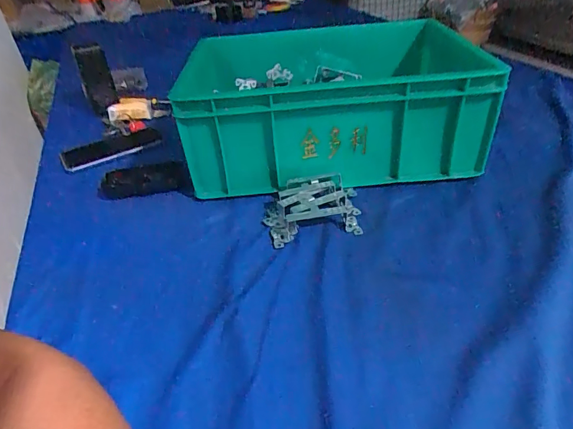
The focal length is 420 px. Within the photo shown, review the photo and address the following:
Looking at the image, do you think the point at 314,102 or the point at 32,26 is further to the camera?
the point at 32,26

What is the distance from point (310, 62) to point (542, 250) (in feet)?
1.535

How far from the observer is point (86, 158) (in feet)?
2.151

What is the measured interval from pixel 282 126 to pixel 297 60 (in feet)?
0.832

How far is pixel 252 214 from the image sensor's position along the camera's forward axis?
1.761 feet

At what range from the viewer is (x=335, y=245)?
0.482 meters

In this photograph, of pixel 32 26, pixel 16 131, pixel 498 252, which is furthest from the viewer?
pixel 32 26

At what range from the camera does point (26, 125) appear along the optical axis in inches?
53.22

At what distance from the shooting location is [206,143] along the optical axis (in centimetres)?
52.2

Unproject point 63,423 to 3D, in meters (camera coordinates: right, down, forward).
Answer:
(-0.137, 0.129, 0.255)

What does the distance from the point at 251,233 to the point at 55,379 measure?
0.958 ft

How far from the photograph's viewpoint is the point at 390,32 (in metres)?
0.696

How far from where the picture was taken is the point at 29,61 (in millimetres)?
1443

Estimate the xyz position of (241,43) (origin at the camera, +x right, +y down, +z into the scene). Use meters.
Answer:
(-0.072, -0.275, 0.668)

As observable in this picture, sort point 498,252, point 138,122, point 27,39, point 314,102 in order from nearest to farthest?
point 498,252 → point 314,102 → point 138,122 → point 27,39

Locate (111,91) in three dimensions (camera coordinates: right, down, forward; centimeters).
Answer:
(-35.8, -25.3, 85.2)

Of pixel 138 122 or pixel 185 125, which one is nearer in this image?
pixel 185 125

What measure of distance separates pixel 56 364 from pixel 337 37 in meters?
0.576

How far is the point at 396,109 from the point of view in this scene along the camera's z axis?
510 mm

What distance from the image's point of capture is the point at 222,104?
47.0 cm

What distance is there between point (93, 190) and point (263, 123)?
0.282 m

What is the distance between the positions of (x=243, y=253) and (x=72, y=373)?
0.908 ft
